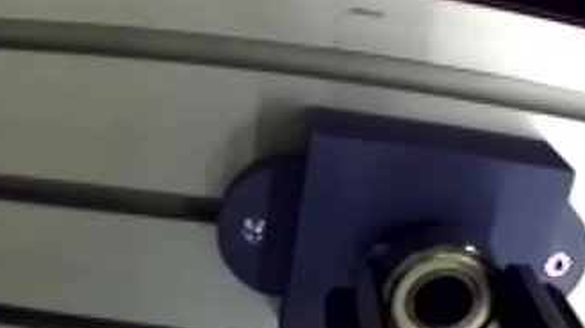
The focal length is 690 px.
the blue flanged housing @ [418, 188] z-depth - 18.1cm
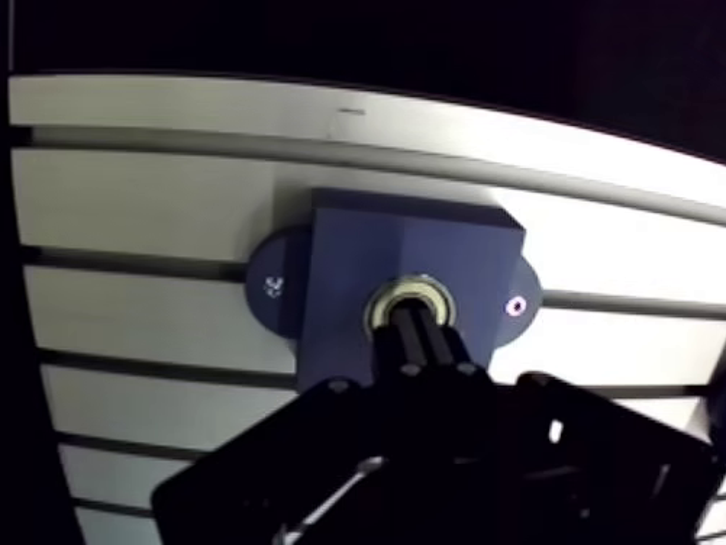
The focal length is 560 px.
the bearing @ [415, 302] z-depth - 18.7cm
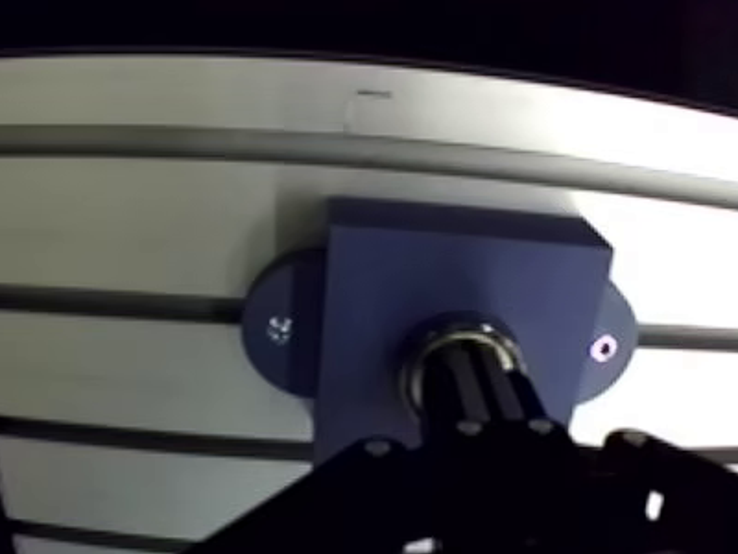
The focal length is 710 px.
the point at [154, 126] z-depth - 18.9cm
